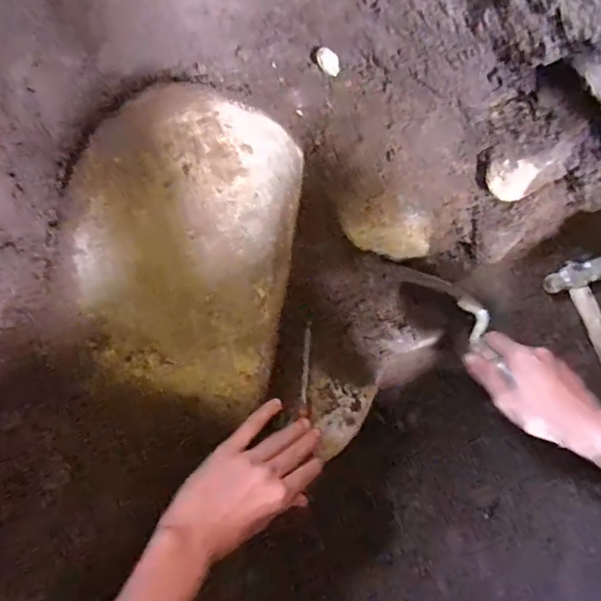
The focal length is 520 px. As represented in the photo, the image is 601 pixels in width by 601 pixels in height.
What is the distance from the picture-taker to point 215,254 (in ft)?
1.529

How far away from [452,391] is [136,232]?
1.465 ft

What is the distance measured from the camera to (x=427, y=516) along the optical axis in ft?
2.075

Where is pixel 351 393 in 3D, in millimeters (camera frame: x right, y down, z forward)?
(57, 104, 579)

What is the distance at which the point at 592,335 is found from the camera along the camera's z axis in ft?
1.925

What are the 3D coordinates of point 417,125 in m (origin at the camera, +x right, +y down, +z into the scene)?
(0.124, -0.185, 0.550)

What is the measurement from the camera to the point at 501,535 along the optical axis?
0.616 metres

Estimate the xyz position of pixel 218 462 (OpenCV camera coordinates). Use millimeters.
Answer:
(-70, 138, 441)

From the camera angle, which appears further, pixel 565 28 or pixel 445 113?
pixel 445 113

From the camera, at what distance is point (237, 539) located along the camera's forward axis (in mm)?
413

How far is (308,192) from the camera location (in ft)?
1.972

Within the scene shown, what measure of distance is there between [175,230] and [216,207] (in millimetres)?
44

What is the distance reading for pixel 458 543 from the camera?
2.021ft

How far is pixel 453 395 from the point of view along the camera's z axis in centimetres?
67.8

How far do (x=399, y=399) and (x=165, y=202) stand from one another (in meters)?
0.403

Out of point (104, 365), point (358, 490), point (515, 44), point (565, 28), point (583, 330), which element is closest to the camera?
point (565, 28)

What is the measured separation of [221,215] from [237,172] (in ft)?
0.128

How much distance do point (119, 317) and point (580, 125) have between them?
49.0 centimetres

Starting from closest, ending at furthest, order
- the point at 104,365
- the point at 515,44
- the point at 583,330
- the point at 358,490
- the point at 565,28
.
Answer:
the point at 565,28
the point at 515,44
the point at 104,365
the point at 583,330
the point at 358,490

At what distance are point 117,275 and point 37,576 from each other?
0.289m

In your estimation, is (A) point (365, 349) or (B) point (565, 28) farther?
(A) point (365, 349)

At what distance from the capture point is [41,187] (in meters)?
0.527

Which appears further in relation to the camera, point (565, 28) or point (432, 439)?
point (432, 439)
